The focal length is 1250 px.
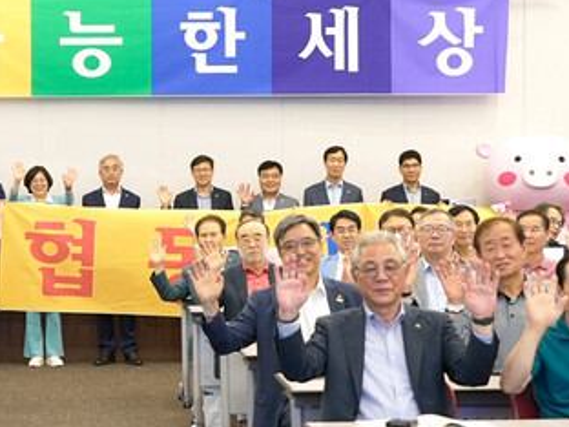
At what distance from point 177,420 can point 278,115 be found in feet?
13.4

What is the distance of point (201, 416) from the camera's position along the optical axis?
7308 mm

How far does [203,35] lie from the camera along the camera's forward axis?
10.8 m

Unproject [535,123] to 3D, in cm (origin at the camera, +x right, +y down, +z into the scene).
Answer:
(217, -78, 1152)

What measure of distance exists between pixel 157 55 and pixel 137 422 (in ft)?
13.3

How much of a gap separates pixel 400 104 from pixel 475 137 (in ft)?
2.37

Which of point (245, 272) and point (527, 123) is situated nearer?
point (245, 272)

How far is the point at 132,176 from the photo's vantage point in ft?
36.0

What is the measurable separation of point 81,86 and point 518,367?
7.01m

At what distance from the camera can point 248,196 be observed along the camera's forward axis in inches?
406

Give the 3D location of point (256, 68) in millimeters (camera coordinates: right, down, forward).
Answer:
(-252, -1237, 10869)

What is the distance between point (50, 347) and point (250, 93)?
2776 millimetres

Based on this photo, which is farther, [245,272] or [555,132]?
[555,132]

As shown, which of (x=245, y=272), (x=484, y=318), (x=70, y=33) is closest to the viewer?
(x=484, y=318)

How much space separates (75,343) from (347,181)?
2.78 m

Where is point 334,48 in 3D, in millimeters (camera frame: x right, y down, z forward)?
(411, -1407, 10994)

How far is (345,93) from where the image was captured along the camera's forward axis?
11048mm

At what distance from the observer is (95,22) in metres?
10.6

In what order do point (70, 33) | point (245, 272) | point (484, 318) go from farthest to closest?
point (70, 33), point (245, 272), point (484, 318)

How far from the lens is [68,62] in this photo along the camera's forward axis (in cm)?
1059

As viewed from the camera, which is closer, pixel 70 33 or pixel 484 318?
pixel 484 318

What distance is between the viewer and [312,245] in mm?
5304

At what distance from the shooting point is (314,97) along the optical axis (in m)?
11.2
